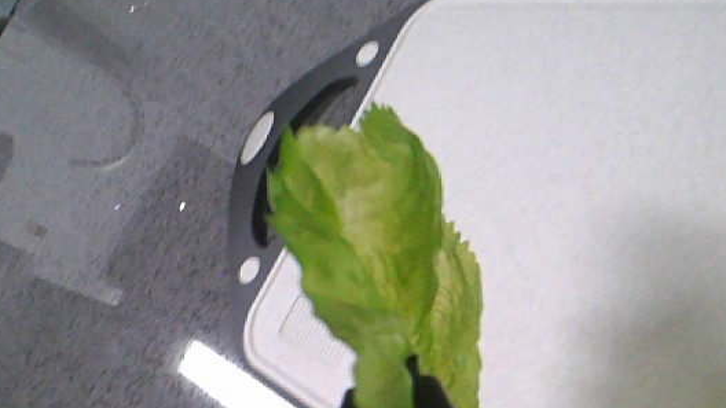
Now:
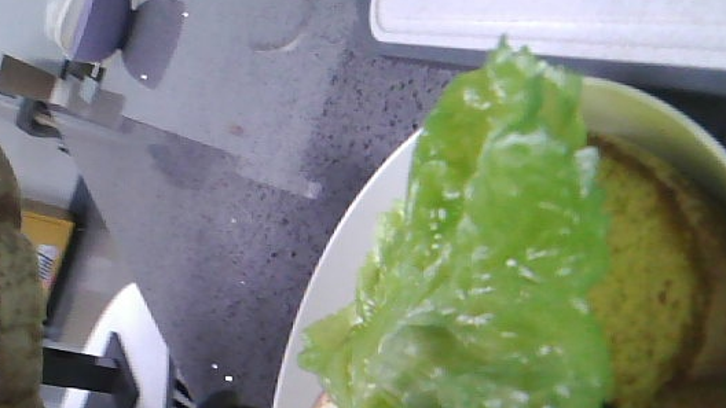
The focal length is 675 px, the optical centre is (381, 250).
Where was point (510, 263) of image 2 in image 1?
out of view
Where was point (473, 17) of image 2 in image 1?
[332, 395]
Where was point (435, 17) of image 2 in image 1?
[301, 373]
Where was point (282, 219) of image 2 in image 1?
out of view
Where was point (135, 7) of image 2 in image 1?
out of view
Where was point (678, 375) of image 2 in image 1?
out of view
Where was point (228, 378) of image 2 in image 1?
out of view
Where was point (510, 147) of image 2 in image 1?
out of view
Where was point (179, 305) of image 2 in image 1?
out of view
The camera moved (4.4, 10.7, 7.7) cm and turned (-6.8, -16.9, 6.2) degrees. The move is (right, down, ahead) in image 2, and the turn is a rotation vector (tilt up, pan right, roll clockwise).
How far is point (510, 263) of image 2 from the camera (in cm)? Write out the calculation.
Match in image 1: out of view, so can't triangulate
Depth by eye ≈ 9.8 cm
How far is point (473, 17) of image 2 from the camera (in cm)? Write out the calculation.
Match in image 1: (332, 395)
Lens distortion: small
Without the rotation = (332, 395) rotated by (6.8, 16.9, -6.2) degrees = (545, 309)
Shift in y = 309 - 17 = 292 px
Pixels from centre = 309 - 250 = 59 px
Depth = (focal length · move down - pixels from centre · move ahead) / shift = (675 · 10.7 - 59 · 7.7) / 292 = (7222.5 - 454.3) / 292 = 6768.2 / 292 = 23.2 cm
